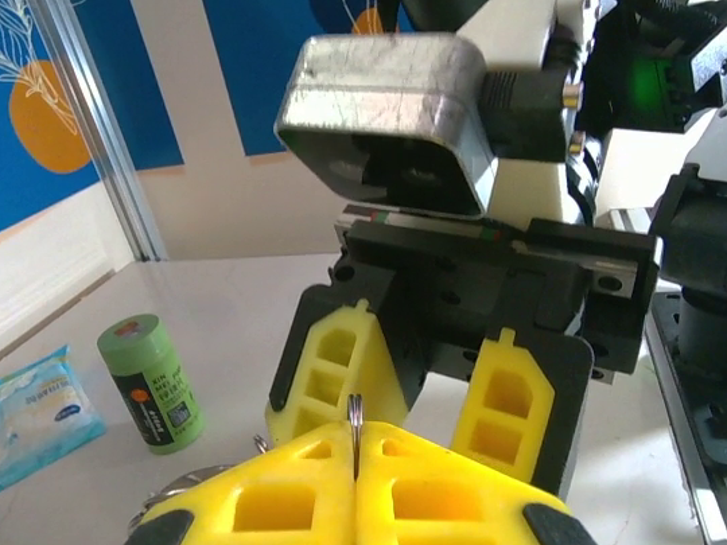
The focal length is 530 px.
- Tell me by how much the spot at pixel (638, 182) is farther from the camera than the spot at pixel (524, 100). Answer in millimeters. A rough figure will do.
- 550 millimetres
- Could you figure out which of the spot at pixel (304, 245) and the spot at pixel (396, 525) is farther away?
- the spot at pixel (304, 245)
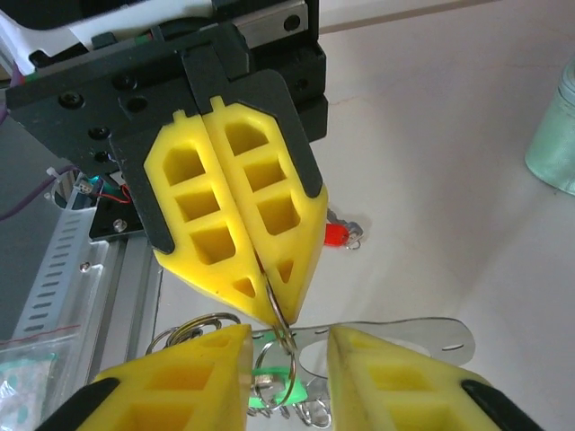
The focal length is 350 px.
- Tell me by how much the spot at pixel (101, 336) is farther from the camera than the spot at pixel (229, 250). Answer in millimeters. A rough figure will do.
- 191 millimetres
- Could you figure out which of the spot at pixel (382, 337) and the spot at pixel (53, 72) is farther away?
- the spot at pixel (382, 337)
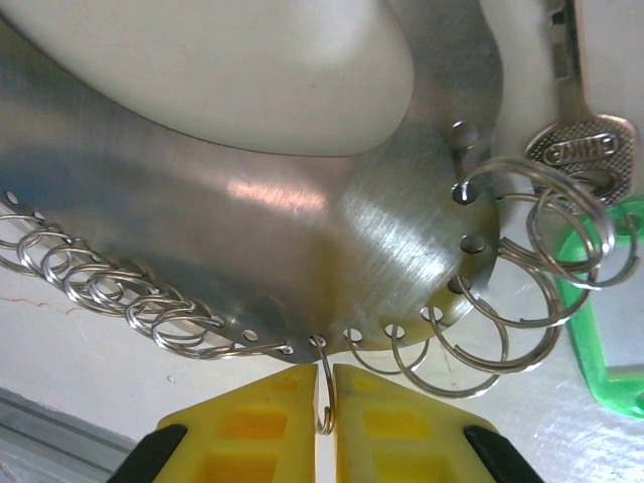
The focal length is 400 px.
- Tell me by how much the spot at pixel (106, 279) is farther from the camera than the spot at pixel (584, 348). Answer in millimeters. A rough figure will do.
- 37 millimetres
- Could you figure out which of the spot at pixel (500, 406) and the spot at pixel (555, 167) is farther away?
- the spot at pixel (500, 406)
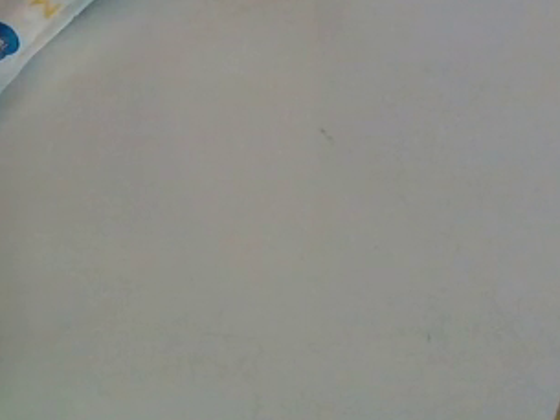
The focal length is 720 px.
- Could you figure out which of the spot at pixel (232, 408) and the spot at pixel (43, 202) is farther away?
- the spot at pixel (43, 202)
